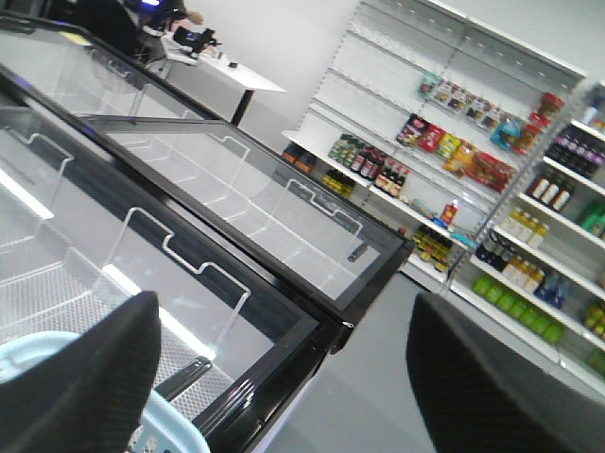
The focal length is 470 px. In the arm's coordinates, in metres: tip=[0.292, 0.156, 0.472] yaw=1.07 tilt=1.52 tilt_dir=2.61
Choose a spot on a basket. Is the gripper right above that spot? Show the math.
Basket: at (179, 434)
Spot straight below the gripper: below the image
Error right in the image ≈ 0.043 m
Error up in the image ≈ 0.175 m
Image right, in the arm's axes = (cos(yaw), sin(yaw)) = (cos(1.07), sin(1.07)) = (0.480, 0.877)
Image up, in the arm's axes = (-sin(yaw), cos(yaw)) = (-0.877, 0.480)
Move = error right × image right + error up × image up = 0.043 × (0.480, 0.877) + 0.175 × (-0.877, 0.480) = (-0.133, 0.122) m
Target = tip + move = (0.292, 0.156) + (-0.133, 0.122) = (0.159, 0.278) m
Length of the move = √((-0.133)² + 0.122²) = 0.180 m
Lined up (within 0.02 m)? 0.180 ≥ 0.02, so no
